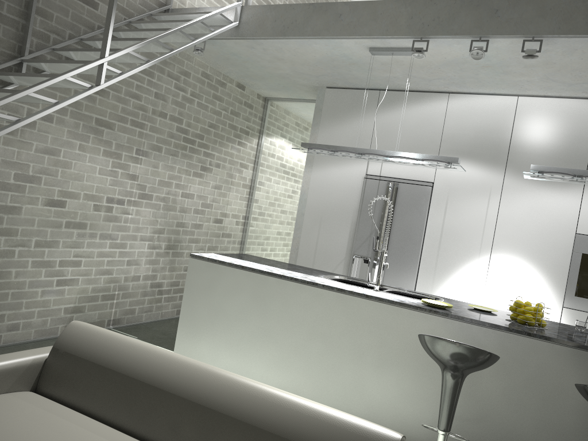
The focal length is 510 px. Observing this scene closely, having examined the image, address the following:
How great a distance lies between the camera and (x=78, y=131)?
4468 mm

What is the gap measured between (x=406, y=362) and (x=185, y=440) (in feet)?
5.97

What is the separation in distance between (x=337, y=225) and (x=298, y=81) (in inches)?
68.8

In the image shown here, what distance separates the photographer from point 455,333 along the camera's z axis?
3358mm

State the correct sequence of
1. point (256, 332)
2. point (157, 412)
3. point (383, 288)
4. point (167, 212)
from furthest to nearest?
point (167, 212)
point (383, 288)
point (256, 332)
point (157, 412)

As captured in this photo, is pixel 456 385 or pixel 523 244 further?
pixel 523 244

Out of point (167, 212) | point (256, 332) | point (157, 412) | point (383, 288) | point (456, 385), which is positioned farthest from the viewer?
point (167, 212)

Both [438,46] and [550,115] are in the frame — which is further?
[550,115]

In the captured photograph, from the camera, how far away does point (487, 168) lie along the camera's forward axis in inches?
202

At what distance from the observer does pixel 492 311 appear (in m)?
3.75

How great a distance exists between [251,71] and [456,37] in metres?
2.67

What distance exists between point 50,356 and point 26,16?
2.73m

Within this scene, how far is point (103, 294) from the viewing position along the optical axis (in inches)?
198

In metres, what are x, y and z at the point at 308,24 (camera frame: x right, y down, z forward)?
(0.13, -1.71, 4.44)

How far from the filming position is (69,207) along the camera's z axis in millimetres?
4514

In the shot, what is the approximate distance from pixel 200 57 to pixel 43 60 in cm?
216

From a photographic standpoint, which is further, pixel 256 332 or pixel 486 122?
pixel 486 122

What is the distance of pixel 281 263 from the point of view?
187 inches

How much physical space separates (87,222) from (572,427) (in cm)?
413

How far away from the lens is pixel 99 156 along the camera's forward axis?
472cm

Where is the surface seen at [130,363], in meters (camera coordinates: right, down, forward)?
(-0.77, 0.67, 2.39)

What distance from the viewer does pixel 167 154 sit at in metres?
5.53

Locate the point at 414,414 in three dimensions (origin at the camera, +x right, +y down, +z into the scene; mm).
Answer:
(813, 1313, 3439)
